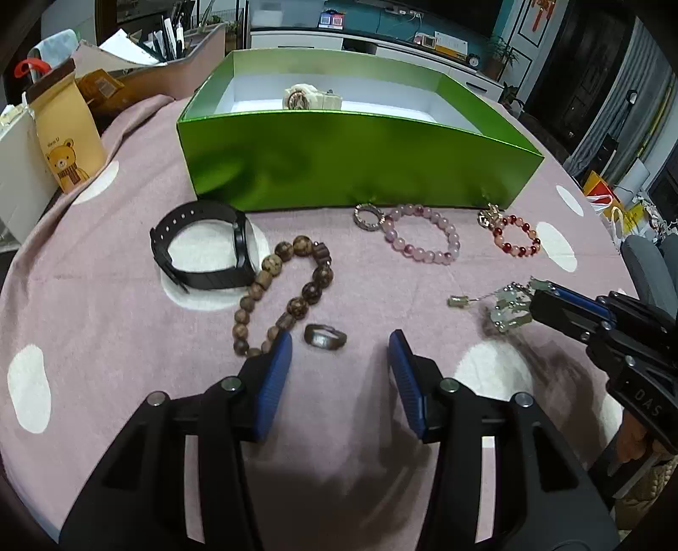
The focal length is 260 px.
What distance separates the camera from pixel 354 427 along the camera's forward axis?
0.356ft

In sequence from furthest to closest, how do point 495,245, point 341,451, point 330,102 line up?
point 330,102, point 495,245, point 341,451

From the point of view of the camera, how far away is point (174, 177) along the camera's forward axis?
0.580ft

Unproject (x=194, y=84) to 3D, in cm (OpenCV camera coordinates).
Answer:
(-21.6, -27.6, 27.1)

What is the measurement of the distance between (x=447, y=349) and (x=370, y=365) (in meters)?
0.048

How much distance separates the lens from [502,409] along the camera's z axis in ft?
0.200

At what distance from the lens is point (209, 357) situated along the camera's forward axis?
0.115 m

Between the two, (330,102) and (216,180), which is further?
(330,102)

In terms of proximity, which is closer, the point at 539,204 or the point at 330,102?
the point at 330,102

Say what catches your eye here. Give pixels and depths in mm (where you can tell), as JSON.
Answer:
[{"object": "small ring", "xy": [325, 337]}, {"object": "white watch", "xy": [312, 98], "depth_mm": 211}, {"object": "tablecloth", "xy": [127, 339], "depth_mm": 107}]

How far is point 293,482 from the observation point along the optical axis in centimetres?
8.9

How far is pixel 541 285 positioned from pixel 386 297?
0.311 feet

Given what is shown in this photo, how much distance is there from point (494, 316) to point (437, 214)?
0.090 meters

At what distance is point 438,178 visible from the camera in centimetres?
17.1

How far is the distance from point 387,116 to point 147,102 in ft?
1.074

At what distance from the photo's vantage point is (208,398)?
2.61 inches

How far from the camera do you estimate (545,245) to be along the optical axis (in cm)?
21.0

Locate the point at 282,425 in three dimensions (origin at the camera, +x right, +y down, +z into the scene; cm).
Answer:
(-2.6, 7.3, 10.4)
